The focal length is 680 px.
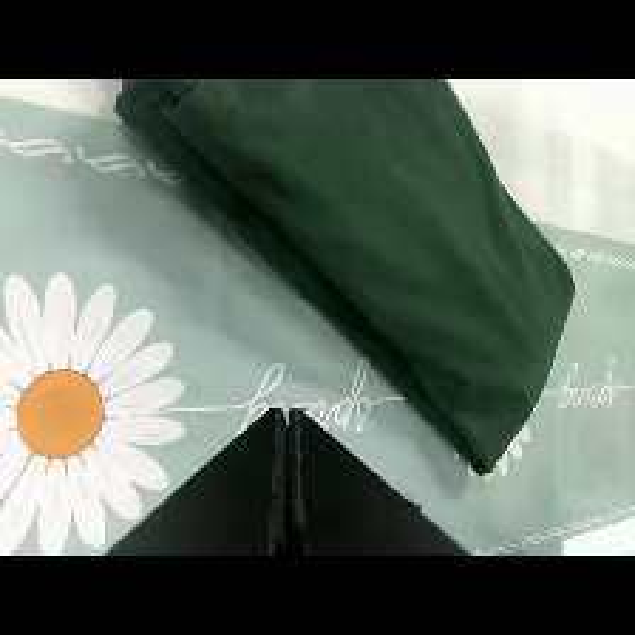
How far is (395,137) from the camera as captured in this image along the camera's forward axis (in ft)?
1.236

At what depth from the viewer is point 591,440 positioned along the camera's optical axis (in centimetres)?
57.3

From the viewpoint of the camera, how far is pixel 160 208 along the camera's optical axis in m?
0.324

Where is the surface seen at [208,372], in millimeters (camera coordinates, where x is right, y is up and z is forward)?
(-43, -22, 337)

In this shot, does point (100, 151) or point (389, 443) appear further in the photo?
point (389, 443)

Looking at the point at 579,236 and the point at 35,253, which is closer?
the point at 35,253

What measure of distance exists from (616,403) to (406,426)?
0.901 ft

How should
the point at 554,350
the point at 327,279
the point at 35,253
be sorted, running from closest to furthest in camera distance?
1. the point at 35,253
2. the point at 327,279
3. the point at 554,350

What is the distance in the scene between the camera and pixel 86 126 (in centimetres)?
30.2

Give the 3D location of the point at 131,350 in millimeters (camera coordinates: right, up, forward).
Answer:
(-75, -10, 311)

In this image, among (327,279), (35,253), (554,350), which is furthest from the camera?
(554,350)

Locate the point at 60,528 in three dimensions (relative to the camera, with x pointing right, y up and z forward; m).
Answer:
(-0.099, -0.085, 0.288)

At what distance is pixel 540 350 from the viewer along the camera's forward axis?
1.494ft

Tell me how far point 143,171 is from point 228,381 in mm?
110

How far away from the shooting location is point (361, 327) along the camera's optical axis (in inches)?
15.61

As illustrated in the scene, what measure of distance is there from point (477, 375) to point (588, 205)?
24.7 cm

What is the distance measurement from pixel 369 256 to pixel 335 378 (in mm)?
75

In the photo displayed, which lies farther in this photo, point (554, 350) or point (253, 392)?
point (554, 350)

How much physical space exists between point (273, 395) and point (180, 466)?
6.5 cm

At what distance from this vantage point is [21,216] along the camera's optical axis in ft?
0.926

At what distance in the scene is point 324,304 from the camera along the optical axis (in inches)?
15.17

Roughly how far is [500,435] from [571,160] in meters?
0.257

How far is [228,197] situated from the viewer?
34.3 centimetres
